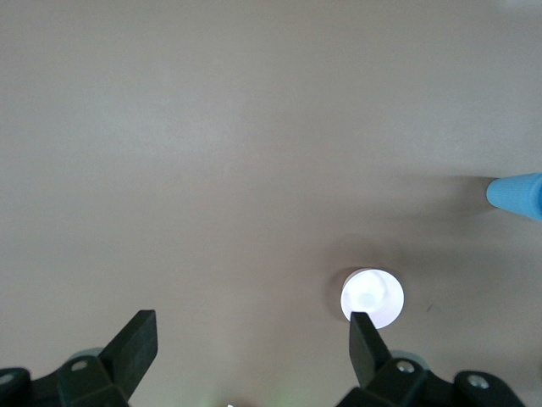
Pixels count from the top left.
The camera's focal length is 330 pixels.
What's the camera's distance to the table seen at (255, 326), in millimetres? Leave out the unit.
671
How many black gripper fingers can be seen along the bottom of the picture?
Two
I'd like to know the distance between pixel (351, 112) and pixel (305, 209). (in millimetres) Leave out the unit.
202
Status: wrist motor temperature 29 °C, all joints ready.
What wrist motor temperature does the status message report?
29 °C
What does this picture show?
A black two-fingered gripper is over a plain pale surface with a round white object near its right finger and a blue cup-like object at the right edge.
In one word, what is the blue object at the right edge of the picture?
Cup
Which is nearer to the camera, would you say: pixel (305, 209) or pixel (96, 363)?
pixel (96, 363)
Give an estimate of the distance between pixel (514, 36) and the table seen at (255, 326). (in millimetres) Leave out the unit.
731
